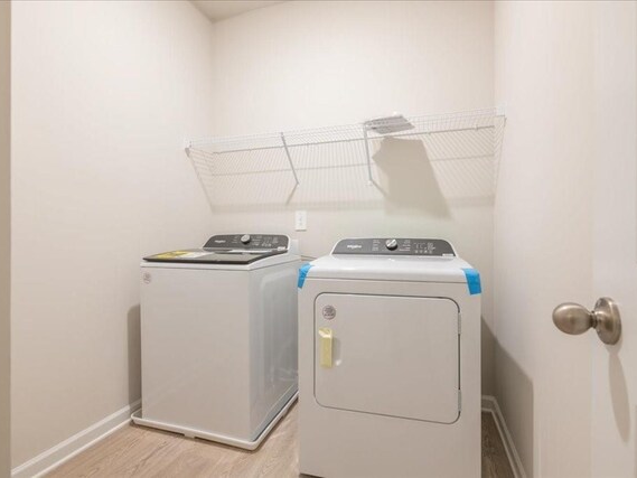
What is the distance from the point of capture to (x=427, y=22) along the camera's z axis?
196cm

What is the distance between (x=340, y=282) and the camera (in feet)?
4.23

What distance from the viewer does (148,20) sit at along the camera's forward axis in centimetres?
189

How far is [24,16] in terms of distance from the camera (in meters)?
1.28

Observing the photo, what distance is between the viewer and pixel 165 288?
5.32 ft

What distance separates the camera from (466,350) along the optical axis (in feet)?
3.82

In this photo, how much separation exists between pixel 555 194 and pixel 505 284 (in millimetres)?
780

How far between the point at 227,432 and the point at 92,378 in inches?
28.3

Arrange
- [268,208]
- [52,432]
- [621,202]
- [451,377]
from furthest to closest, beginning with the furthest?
[268,208] > [52,432] > [451,377] > [621,202]

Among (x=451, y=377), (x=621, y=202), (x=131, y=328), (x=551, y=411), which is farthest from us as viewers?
(x=131, y=328)

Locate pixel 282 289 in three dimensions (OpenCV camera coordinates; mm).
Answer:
(-206, 290, 1820)

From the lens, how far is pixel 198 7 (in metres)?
2.29

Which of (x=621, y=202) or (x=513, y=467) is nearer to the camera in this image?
(x=621, y=202)

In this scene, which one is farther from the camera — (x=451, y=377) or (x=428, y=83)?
(x=428, y=83)

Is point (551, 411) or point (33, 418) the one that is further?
point (33, 418)

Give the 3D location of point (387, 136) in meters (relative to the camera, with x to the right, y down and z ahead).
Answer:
(0.45, -0.66, 2.03)

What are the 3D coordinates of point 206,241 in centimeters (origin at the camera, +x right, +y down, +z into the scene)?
(-83, 2, 235)

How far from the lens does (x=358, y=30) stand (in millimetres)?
2090

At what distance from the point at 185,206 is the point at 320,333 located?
55.1 inches

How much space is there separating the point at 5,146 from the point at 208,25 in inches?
97.2

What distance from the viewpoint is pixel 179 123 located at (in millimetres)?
2123

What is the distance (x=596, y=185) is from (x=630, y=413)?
1.13 feet

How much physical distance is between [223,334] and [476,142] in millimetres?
1777
